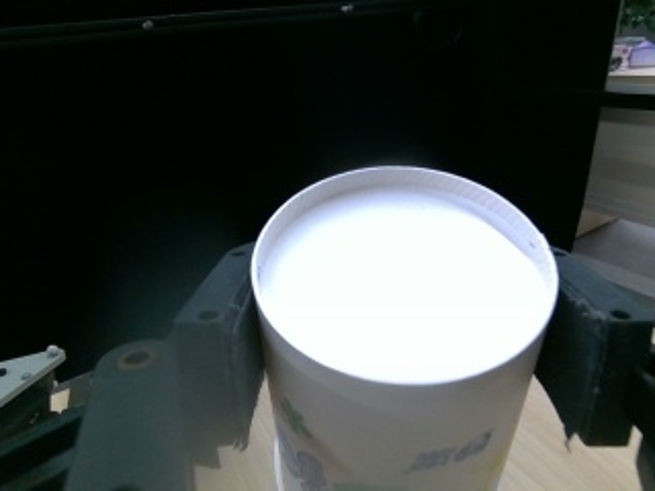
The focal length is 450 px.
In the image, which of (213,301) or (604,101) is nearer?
(213,301)

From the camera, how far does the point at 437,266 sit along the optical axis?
84 mm

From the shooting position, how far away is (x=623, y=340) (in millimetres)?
67

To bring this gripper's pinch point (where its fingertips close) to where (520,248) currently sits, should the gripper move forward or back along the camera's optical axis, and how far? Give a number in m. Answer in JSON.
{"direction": "back", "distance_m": 0.026}

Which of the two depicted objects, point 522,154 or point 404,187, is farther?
point 522,154

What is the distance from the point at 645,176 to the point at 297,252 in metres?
1.626

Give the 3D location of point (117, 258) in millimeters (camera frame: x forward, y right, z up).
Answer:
(638, -292, -19)

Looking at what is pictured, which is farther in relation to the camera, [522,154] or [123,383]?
[522,154]

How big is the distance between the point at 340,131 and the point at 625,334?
71.6 centimetres

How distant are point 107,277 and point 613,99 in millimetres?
1171

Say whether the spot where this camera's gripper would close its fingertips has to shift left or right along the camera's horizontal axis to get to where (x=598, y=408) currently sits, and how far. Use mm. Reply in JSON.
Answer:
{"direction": "right", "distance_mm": 30}

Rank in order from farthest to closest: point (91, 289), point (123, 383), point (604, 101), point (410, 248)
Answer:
1. point (604, 101)
2. point (91, 289)
3. point (410, 248)
4. point (123, 383)

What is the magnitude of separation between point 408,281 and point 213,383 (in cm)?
3.8

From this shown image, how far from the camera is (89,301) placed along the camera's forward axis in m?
0.638

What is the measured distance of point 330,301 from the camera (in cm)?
7.9

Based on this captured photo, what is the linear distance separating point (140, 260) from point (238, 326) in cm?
63.3

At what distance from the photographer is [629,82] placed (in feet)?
3.842

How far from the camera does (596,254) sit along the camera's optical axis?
170.8cm

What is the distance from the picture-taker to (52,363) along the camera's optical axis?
0.254 metres

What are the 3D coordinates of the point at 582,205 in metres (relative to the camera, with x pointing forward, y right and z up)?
(1.318, 0.786, 0.123)

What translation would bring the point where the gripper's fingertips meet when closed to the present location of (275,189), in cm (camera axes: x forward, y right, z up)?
(61.6, -9.9, 10.0)

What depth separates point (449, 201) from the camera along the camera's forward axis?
0.315 feet

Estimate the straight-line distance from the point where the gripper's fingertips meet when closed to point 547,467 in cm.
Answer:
29.1

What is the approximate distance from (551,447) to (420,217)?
319mm

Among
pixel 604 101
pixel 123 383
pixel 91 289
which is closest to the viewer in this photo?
pixel 123 383

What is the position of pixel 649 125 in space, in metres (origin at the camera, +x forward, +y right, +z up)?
(1.284, 0.980, 0.365)

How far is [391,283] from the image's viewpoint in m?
0.082
